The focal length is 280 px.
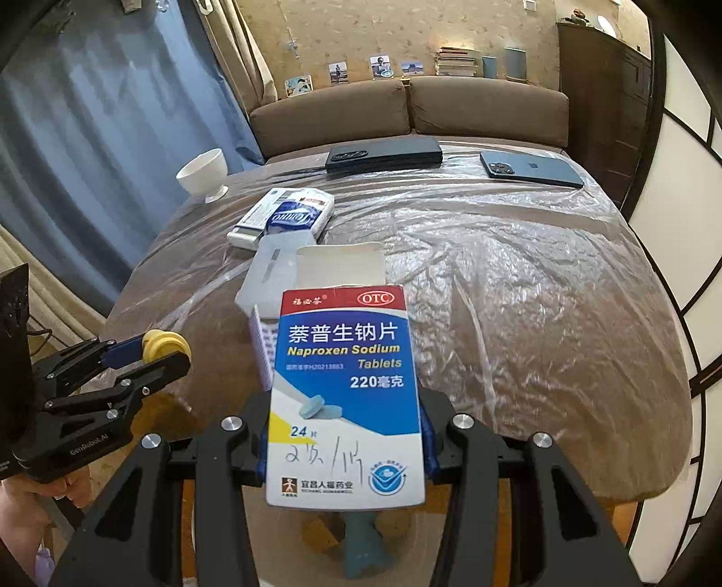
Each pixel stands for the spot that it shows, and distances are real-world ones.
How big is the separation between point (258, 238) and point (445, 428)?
0.867 ft

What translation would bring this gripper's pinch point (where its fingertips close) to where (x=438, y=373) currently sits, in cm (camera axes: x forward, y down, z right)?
(4.3, 0.8, 5.8)

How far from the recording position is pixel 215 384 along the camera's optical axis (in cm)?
20.7

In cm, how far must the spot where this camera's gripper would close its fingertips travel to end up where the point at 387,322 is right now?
4.9

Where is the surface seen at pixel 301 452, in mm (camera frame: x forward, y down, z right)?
(71, 42, -13)

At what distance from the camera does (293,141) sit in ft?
4.871

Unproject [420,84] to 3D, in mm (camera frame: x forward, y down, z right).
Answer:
(1113, -1188, 391)

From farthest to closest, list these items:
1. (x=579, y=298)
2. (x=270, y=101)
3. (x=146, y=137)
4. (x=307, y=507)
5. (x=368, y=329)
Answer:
1. (x=270, y=101)
2. (x=146, y=137)
3. (x=579, y=298)
4. (x=368, y=329)
5. (x=307, y=507)

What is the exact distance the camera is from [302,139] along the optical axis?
146.9cm

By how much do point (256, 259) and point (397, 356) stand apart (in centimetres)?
19.3

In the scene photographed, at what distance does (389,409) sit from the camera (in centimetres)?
7.7

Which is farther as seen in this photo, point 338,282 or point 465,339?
point 465,339

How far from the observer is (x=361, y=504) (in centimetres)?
6.2

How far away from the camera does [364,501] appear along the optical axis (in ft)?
0.206

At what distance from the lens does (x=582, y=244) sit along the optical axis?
0.650 ft

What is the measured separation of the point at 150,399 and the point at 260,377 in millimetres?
133

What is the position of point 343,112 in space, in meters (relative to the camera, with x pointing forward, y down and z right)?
(1.302, -1.088, -0.024)

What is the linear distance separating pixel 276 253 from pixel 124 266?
0.907m

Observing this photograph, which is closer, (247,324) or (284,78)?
(247,324)

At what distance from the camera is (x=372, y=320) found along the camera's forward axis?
0.095 meters

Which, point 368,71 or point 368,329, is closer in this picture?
point 368,329

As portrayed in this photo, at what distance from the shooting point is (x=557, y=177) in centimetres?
25.7

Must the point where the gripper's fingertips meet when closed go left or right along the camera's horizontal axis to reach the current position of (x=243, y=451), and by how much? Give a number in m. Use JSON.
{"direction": "left", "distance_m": 0.031}

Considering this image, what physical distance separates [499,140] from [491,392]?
1594mm

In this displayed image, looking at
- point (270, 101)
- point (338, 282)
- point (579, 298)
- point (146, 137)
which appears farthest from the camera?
point (270, 101)

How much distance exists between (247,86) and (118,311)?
5.526 ft

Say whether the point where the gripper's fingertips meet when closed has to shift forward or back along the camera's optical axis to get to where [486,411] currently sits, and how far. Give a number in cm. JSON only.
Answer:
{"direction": "forward", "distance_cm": 2.1}
